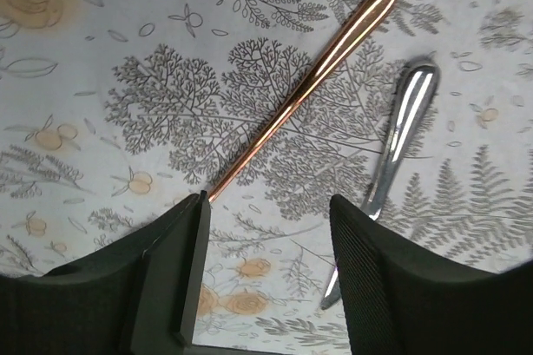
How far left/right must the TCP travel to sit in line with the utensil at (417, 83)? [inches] 2.7 right
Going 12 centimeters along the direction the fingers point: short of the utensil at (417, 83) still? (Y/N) N
